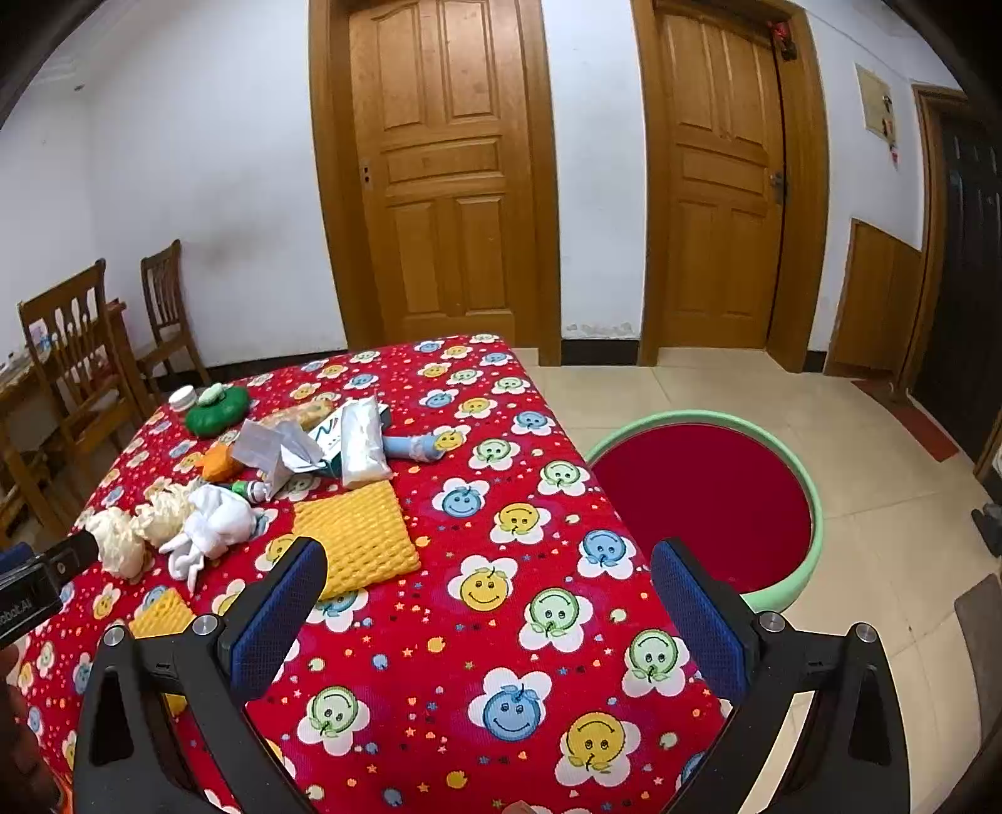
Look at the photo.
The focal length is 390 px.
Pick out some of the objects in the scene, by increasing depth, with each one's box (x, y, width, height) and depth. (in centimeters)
- yellow knitted cloth: [269, 481, 151, 119], 21.3 cm
- white cloth: [159, 484, 97, 110], 21.7 cm
- crumpled white paper: [231, 420, 92, 80], 25.6 cm
- white plastic packet: [341, 396, 50, 93], 26.7 cm
- orange object: [201, 442, 44, 41], 28.2 cm
- green round cushion: [185, 386, 65, 52], 36.0 cm
- round red stool: [587, 410, 236, 202], 37.9 cm
- wooden door: [349, 0, 189, 346], 183.0 cm

